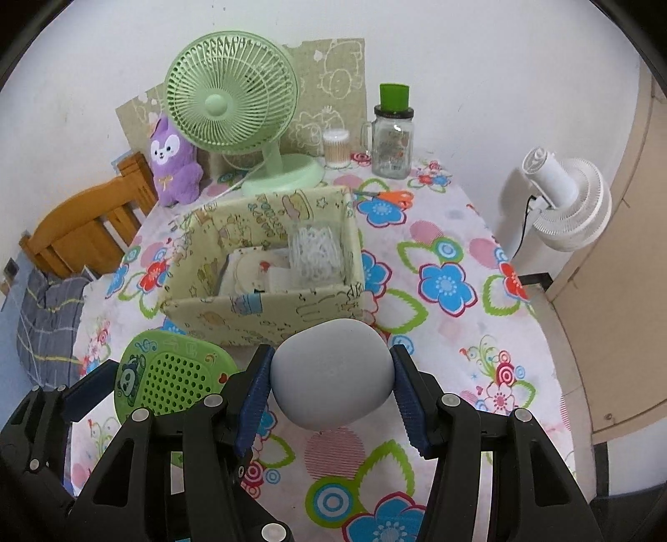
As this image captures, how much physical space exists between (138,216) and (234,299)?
0.704 metres

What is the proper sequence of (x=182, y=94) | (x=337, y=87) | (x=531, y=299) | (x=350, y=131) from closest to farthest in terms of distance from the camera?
(x=182, y=94) → (x=337, y=87) → (x=350, y=131) → (x=531, y=299)

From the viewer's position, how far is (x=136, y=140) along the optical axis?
0.437 m

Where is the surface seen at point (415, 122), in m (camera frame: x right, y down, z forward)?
(0.202, -0.390, 0.503)

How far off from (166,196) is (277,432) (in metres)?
0.543

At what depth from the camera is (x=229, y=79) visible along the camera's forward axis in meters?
0.233

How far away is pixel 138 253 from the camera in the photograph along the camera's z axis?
42.0cm

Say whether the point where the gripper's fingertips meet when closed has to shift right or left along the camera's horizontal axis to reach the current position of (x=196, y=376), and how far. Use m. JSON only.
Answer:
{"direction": "left", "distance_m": 0.073}

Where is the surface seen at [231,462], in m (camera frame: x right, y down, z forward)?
(-0.033, 0.058, 0.064)

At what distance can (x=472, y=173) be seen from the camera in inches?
24.04

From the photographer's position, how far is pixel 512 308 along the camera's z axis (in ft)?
0.923

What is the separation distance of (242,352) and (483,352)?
28.2 cm

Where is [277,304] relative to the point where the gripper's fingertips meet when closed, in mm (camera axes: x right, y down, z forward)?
(-45, -21, 79)

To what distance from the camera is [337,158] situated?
1.630 ft

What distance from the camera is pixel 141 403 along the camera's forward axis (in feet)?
0.349

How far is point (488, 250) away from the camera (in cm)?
34.5

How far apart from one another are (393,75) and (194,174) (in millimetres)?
491

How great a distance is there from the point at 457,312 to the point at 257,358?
263 mm

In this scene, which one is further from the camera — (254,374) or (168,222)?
(168,222)

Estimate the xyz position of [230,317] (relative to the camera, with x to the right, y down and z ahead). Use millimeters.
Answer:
(-92, 29, 220)

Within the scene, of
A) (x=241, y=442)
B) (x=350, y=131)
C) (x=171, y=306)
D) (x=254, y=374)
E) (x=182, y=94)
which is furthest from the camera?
(x=350, y=131)

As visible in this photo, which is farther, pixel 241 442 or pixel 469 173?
pixel 469 173

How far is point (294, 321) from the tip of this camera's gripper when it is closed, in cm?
10.7

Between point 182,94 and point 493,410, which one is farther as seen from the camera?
point 182,94

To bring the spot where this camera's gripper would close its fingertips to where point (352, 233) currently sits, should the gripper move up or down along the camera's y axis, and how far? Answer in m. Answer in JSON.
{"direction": "up", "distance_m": 0.087}

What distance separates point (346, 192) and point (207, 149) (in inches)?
10.67

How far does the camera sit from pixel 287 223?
325mm
